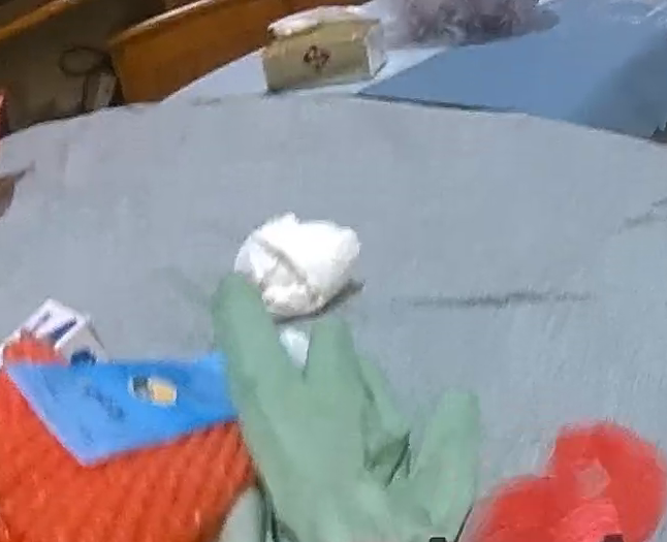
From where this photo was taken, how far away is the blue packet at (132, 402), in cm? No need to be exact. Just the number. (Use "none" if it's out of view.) 19
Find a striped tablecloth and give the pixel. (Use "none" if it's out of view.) none
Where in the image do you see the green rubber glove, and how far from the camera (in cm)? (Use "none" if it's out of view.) (328, 443), 18 cm
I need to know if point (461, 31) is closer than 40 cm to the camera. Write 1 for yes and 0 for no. 0
